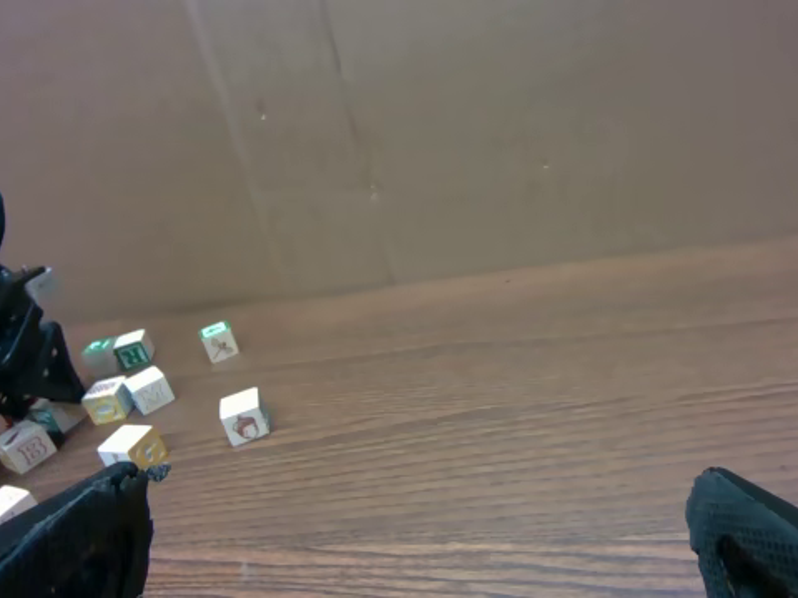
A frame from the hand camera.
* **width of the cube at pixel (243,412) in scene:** 0.034 m
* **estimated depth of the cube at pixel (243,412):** 0.417 m
